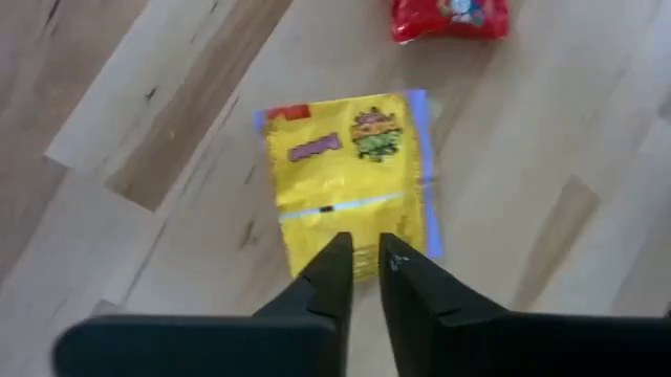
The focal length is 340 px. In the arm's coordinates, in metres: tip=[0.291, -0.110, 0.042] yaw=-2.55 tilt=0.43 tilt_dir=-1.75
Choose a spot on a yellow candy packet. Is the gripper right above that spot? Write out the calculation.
Yellow candy packet: at (348, 146)
Spot straight below the gripper: (325, 227)
Error right in the picture: about 0.008 m
Error up in the picture: about 0.038 m
Picture right, in the arm's axes = (cos(yaw), sin(yaw)) = (cos(-2.55), sin(-2.55)) = (-0.830, -0.558)
Picture up, in the arm's axes = (-sin(yaw), cos(yaw)) = (0.558, -0.830)
Move = error right * picture right + error up * picture up = 0.008 * (-0.830, -0.558) + 0.038 * (0.558, -0.830) = (0.015, -0.036) m
Target = tip + move = (0.291, -0.110) + (0.015, -0.036) = (0.306, -0.146) m
Distance to move = sqrt(0.015^2 + (-0.036)^2) = 0.039 m
Lined up (within 0.02 m)? 0.039 >= 0.02, so no
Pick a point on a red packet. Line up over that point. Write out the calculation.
Red packet: at (467, 19)
Spot straight below the gripper: (325, 227)
Error right in the picture: about 0.065 m
Error up in the picture: about 0.099 m
Picture right, in the arm's axes = (cos(yaw), sin(yaw)) = (cos(-2.55), sin(-2.55)) = (-0.830, -0.558)
Picture up, in the arm's axes = (-sin(yaw), cos(yaw)) = (0.558, -0.830)
Move = error right * picture right + error up * picture up = 0.065 * (-0.830, -0.558) + 0.099 * (0.558, -0.830) = (0.001, -0.118) m
Target = tip + move = (0.291, -0.110) + (0.001, -0.118) = (0.292, -0.228) m
Distance to move = sqrt(0.001^2 + (-0.118)^2) = 0.118 m
Already lined up (within 0.02 m)? 0.118 >= 0.02, so no
